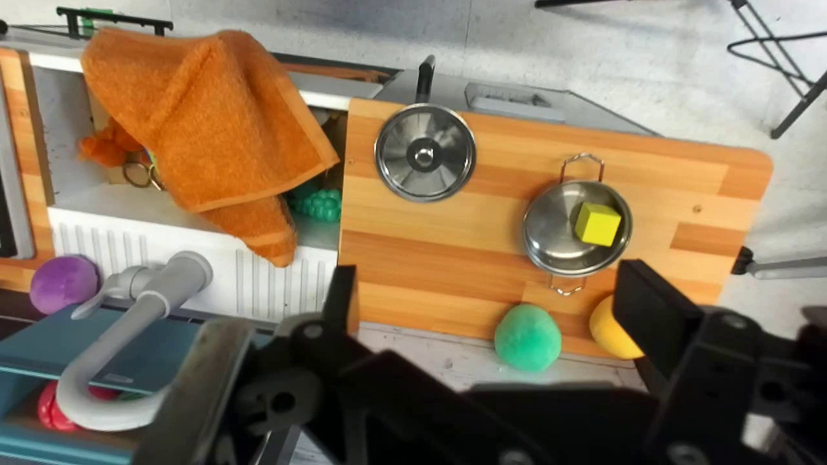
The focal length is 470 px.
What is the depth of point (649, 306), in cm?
13.9
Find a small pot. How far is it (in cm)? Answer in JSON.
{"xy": [562, 246], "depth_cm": 51.7}
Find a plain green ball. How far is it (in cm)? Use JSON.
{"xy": [528, 337], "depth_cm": 53.2}
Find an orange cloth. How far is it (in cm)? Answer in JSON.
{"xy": [214, 130], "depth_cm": 44.1}
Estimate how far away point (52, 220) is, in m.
0.52
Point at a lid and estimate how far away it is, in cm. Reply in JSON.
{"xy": [425, 154], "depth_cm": 49.1}
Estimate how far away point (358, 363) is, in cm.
9.4
